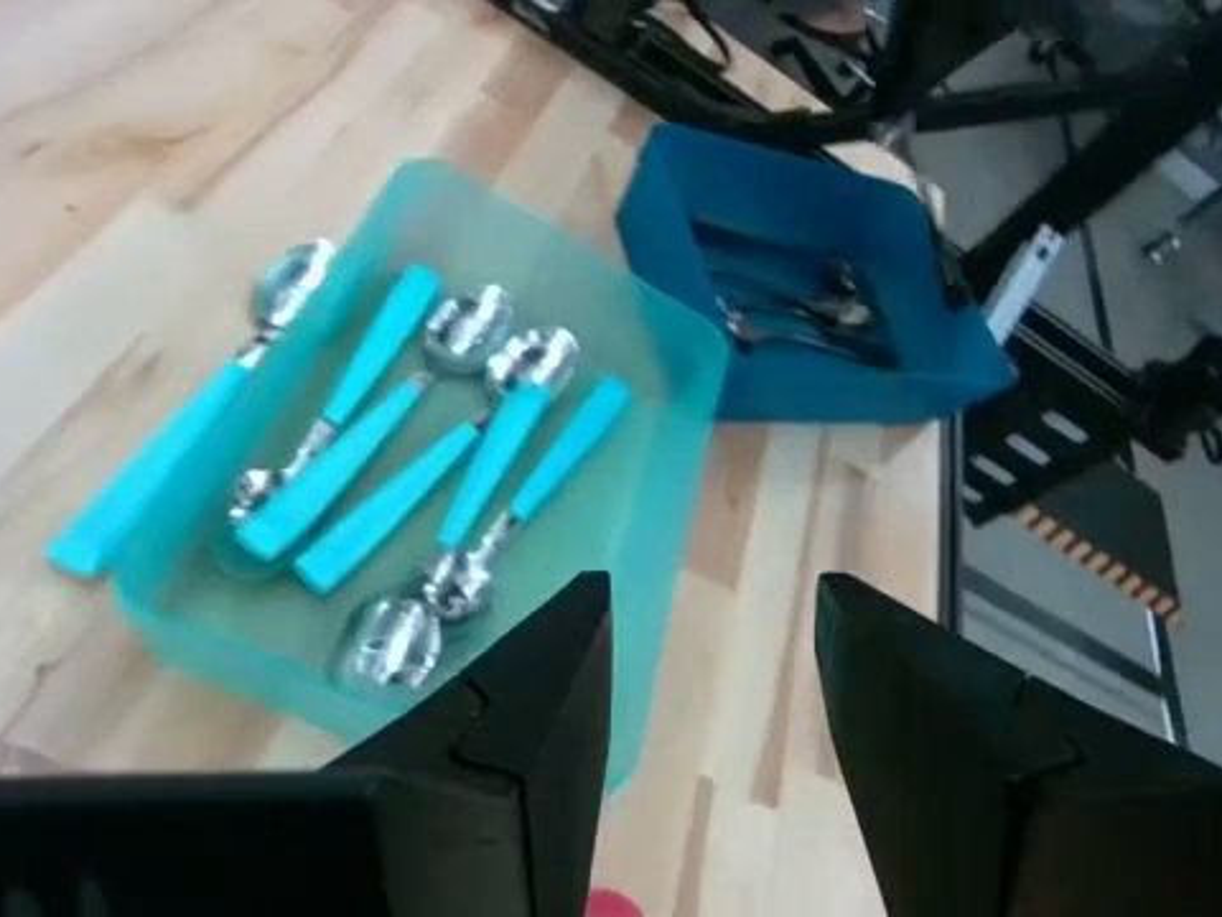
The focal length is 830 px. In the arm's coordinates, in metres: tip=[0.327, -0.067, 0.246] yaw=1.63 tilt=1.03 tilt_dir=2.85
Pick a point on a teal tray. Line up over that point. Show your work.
Teal tray: at (227, 615)
Where the gripper would land: (322, 864)
Gap right in the image ≈ -0.053 m
Gap up in the image ≈ 0.083 m
Image right, in the arm's axes = (cos(yaw), sin(yaw)) = (cos(1.63), sin(1.63)) = (-0.059, 0.998)
Image up, in the arm's axes = (-sin(yaw), cos(yaw)) = (-0.998, -0.059)
Move = gap right × image right + gap up × image up = -0.053 × (-0.059, 0.998) + 0.083 × (-0.998, -0.059) = (-0.080, -0.058) m
Goal = tip + move = (0.327, -0.067) + (-0.080, -0.058) = (0.247, -0.125) m
Distance to move = √((-0.080)² + (-0.058)²) = 0.099 m
Lined up before moving (within 0.02 m)? 0.099 ≥ 0.02, so no
